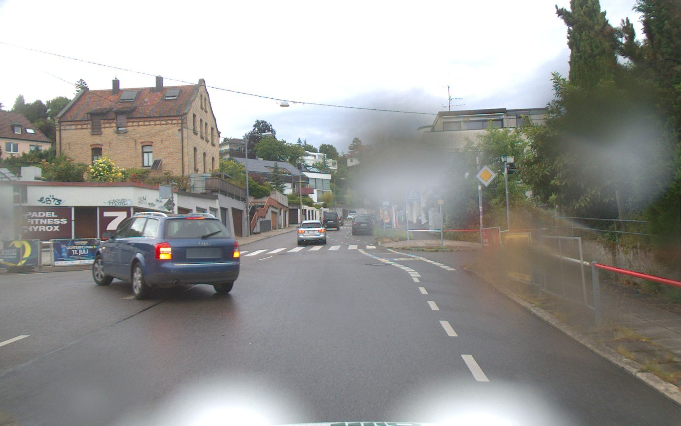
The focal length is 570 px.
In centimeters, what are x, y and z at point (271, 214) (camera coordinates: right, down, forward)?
(-833, 51, 6363)

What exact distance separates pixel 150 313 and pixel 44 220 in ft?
65.0

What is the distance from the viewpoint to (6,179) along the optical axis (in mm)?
24964

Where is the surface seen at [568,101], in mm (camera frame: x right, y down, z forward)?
(4802, -2220, 12394)

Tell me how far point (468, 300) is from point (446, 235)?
85.4ft

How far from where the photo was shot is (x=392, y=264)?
58.0 feet

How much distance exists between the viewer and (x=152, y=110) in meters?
53.0

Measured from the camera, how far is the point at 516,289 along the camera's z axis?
11.3 meters

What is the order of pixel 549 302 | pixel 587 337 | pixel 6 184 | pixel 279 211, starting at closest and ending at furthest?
pixel 587 337 < pixel 549 302 < pixel 6 184 < pixel 279 211

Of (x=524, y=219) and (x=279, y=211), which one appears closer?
(x=524, y=219)

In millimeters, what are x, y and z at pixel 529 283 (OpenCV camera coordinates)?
(3740, 1449, 11712)

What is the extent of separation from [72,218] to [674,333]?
2508 cm

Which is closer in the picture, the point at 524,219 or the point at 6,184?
the point at 6,184

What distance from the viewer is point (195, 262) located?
9.31 meters

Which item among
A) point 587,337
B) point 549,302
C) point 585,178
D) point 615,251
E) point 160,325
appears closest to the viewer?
point 587,337

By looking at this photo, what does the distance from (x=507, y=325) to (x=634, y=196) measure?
125 inches

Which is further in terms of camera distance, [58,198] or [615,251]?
[58,198]

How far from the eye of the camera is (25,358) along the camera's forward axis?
5998 mm

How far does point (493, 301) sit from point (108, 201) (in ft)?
70.0

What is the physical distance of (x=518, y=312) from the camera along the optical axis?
9218 millimetres

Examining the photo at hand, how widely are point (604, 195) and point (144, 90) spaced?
52.9 meters

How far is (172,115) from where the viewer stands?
51.8 m

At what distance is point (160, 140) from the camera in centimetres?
5162
